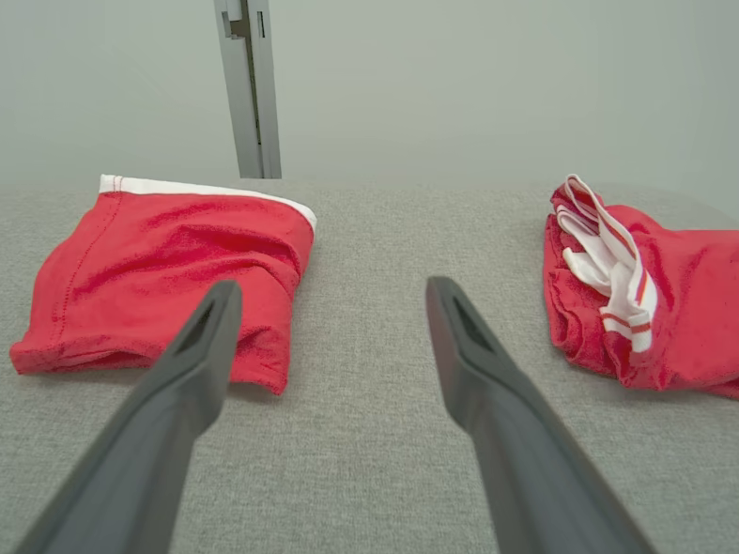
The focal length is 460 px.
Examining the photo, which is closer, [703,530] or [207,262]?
[703,530]

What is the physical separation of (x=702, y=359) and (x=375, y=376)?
0.16 m

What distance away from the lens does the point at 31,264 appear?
0.32 meters

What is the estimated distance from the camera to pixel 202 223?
0.28m

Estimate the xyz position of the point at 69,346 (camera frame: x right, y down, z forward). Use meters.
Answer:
(-0.153, 0.036, 0.224)

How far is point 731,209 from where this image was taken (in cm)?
83.1

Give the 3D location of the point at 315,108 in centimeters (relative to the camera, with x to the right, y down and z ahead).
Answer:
(-8.4, -27.0, 72.9)

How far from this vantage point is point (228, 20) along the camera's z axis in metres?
0.65

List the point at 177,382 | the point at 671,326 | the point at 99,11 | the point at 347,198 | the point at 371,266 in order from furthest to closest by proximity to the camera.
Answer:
the point at 99,11, the point at 347,198, the point at 371,266, the point at 671,326, the point at 177,382

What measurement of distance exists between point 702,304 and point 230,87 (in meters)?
0.67

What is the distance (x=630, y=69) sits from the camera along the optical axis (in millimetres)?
701

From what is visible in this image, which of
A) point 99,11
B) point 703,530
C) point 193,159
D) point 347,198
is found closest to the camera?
point 703,530

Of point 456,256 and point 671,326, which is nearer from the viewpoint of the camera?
point 671,326

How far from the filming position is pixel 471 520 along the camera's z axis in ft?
0.66

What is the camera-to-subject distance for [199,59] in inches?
26.86

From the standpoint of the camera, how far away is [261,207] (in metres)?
0.31

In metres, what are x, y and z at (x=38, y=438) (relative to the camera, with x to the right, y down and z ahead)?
(-0.161, 0.079, 0.211)

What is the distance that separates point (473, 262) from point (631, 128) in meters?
0.57

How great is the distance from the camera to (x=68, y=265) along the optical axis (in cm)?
26.2

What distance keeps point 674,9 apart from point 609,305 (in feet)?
2.00

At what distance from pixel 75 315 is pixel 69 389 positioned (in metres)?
0.04

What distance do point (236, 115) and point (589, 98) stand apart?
549mm

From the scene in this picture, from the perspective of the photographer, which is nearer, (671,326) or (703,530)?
(703,530)
